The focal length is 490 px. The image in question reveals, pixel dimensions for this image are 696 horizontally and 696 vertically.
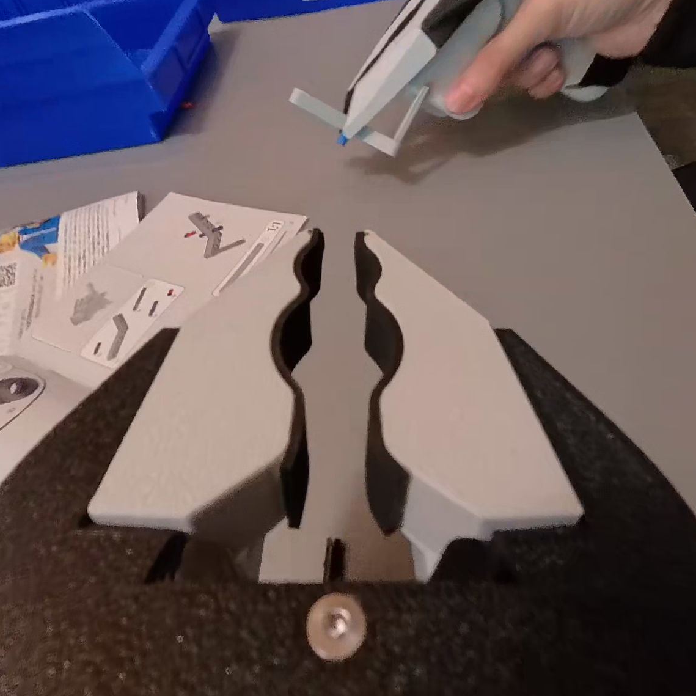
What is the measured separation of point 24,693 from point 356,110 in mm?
257

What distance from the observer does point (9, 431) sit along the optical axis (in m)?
0.199

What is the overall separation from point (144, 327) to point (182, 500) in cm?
19.5

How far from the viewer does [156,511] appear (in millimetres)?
68

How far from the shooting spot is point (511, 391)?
0.085 meters

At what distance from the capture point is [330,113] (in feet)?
0.833

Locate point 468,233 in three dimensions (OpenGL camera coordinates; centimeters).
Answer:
(6.3, 6.2, -25.1)

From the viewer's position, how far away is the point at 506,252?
0.239m

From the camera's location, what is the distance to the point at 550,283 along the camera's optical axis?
0.224 metres

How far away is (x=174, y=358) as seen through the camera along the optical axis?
0.090 m

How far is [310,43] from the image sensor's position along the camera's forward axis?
0.417 meters

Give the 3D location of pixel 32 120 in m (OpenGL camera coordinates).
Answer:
(-0.236, 0.172, -0.345)

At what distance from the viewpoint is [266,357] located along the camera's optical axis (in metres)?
0.090

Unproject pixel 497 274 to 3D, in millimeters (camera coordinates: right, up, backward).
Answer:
(71, 37, -233)
